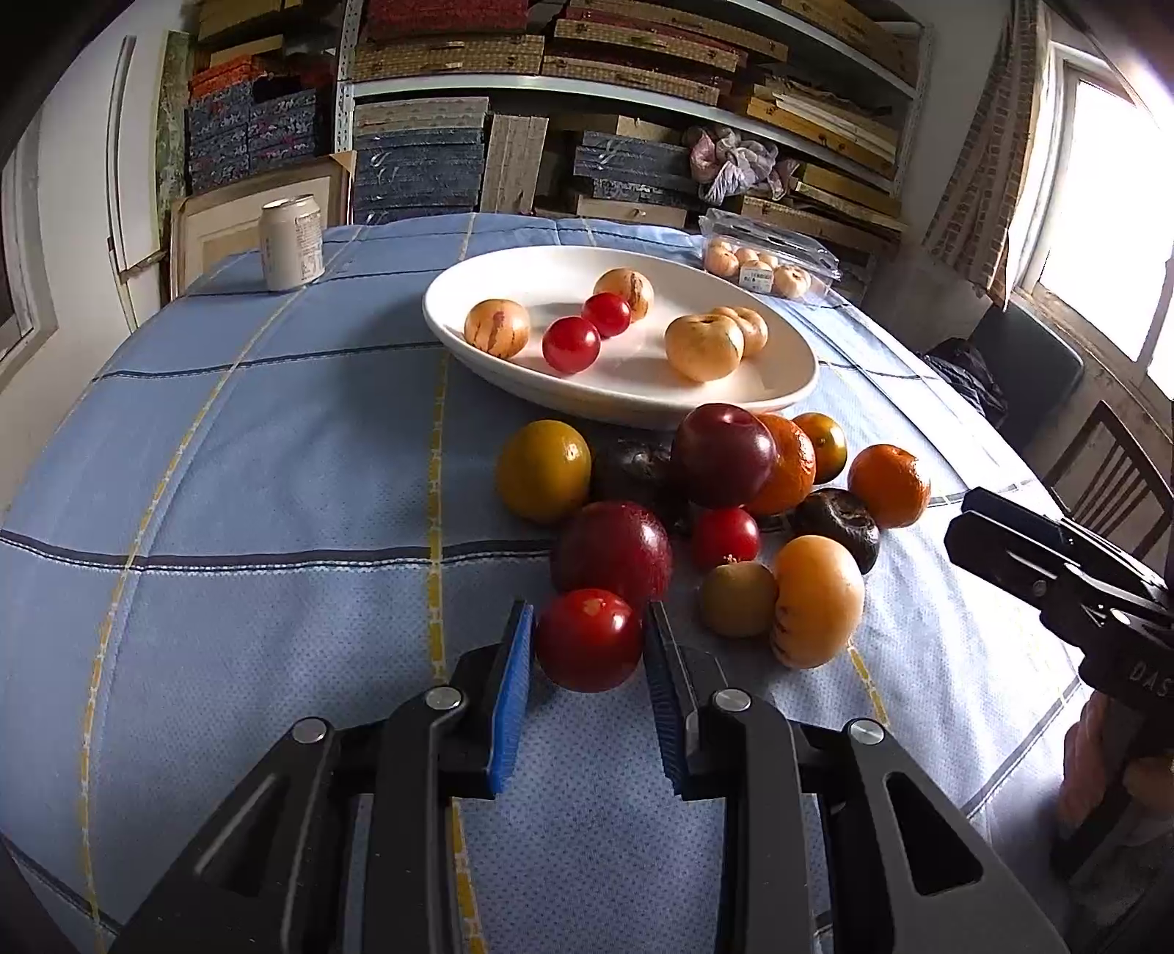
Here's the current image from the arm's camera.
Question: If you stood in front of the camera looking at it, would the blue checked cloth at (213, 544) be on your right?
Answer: Yes.

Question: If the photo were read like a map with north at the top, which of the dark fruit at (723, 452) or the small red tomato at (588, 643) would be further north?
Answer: The dark fruit.

